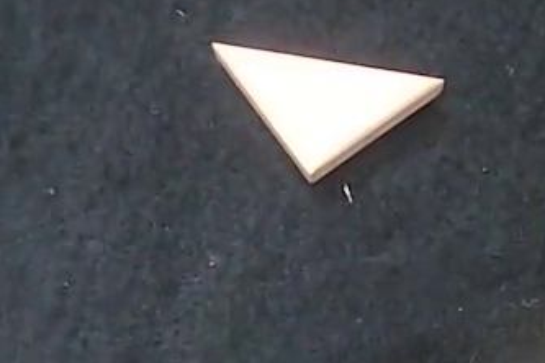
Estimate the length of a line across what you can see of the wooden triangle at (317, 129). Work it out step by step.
Actual size ≈ 2.7 cm
Edges: (309, 182), (328, 61)
Apparent size = √((328 - 309)² + (182 - 61)²) = 122 px
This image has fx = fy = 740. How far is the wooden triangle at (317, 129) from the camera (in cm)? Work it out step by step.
Distance from the camera = focal length × actual size / apparent size = 740 × 2.7 / 122 = 16.4 cm
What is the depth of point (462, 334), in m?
0.157
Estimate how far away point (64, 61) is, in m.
0.165
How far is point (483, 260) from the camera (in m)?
0.160
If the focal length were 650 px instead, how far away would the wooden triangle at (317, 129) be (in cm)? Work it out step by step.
Distance from the camera = focal length × actual size / apparent size = 650 × 2.7 / 122 = 14.4 cm
